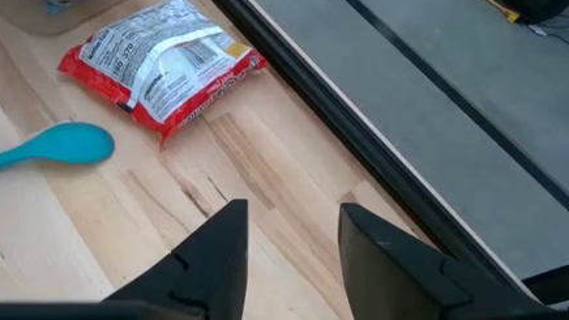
The nearer to the camera, of the spot at pixel (473,28) and the spot at pixel (142,140), is the spot at pixel (142,140).
Taking depth into account, the spot at pixel (333,114) and the spot at pixel (125,239) are 21 cm apart.
From the lens, the spot at pixel (333,114) is about 39 cm away.
In this image, the depth of the spot at pixel (448,271) is roughly 7 cm.
